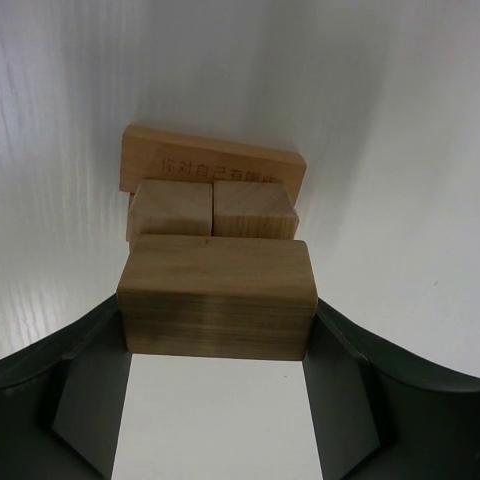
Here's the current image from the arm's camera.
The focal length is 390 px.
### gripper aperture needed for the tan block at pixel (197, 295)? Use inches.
~1.6 inches.

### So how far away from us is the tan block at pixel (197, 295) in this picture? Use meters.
~0.117 meters.

